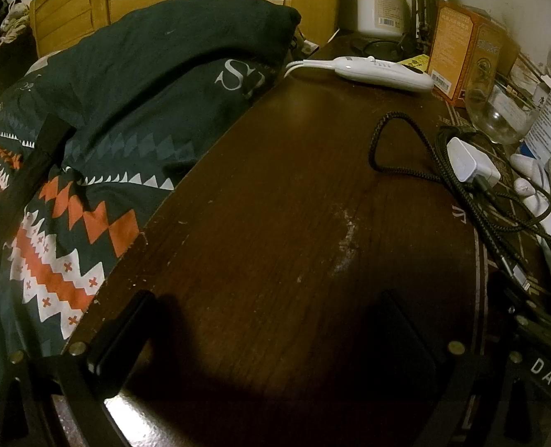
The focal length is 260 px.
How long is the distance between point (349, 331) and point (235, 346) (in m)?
0.050

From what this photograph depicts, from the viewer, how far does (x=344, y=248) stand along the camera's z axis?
128 mm

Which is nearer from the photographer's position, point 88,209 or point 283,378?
point 283,378

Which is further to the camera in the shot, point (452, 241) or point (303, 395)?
point (452, 241)

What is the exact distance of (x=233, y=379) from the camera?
89 mm

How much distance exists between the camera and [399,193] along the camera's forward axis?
0.153 m

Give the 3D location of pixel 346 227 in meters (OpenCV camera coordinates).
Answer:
(0.039, 0.002, 0.136)

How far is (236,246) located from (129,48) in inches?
12.32

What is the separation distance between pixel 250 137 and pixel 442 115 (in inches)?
9.21

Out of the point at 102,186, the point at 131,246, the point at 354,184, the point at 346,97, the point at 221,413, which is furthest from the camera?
the point at 346,97

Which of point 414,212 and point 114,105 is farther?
point 114,105

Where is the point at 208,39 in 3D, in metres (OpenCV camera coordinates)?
(-0.071, -0.204, 0.220)

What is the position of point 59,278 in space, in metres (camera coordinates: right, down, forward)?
(-0.181, 0.046, 0.154)

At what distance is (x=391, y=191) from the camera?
0.505 ft

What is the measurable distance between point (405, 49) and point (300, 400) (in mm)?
443

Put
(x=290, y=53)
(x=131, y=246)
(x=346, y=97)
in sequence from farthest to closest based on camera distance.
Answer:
(x=290, y=53)
(x=346, y=97)
(x=131, y=246)

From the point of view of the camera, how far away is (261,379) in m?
0.089

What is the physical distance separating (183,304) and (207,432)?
59 millimetres

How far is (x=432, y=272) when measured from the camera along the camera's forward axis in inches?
4.73

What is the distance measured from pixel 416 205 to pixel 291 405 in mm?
136

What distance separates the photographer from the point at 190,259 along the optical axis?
121 mm

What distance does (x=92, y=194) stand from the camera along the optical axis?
0.190 metres

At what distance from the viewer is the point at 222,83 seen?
0.728 feet
